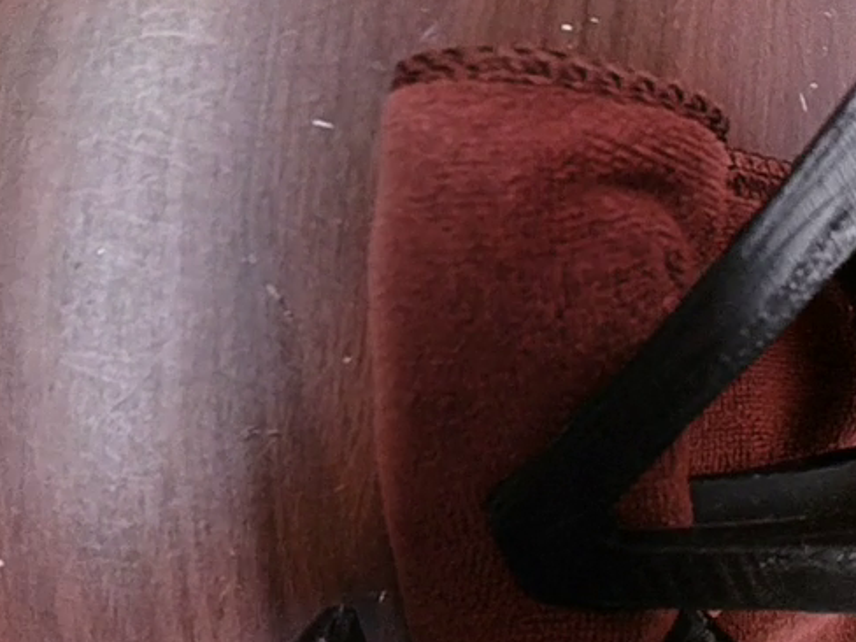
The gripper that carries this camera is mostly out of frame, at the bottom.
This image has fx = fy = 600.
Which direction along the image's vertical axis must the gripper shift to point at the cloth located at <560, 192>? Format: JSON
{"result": "up"}
